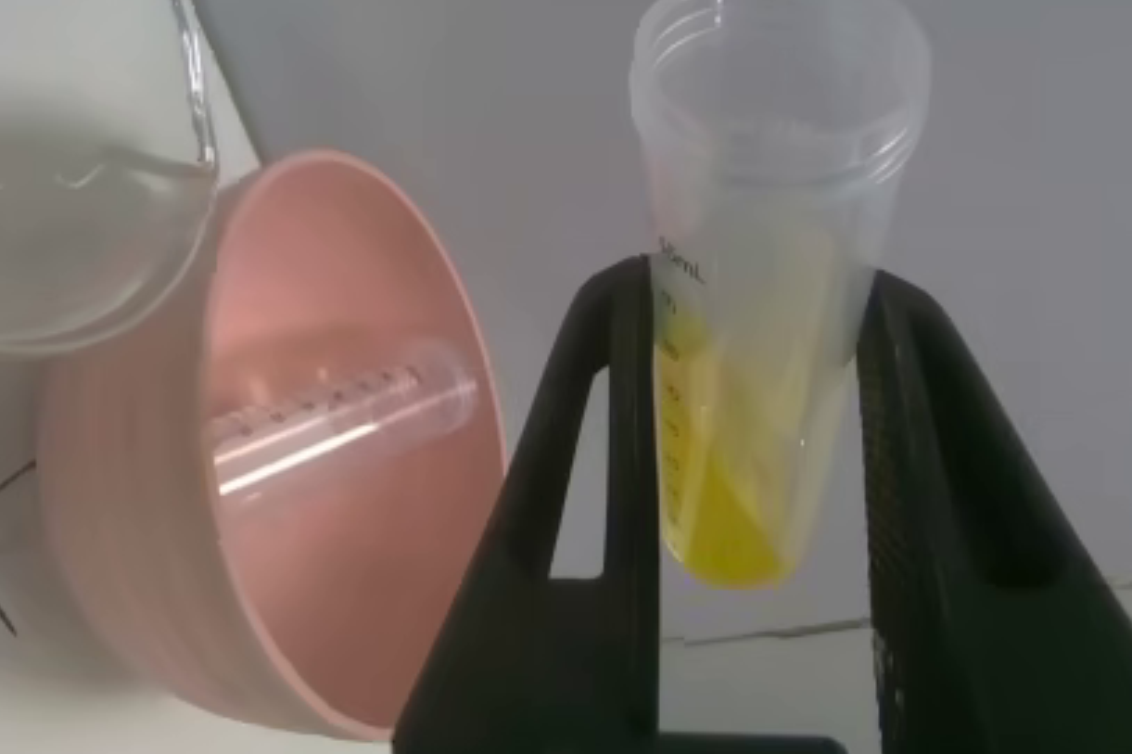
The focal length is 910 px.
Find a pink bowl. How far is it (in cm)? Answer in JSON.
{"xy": [298, 268], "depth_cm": 25.7}
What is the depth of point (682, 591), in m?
0.400
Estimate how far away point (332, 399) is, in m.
0.274
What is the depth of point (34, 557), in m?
0.204
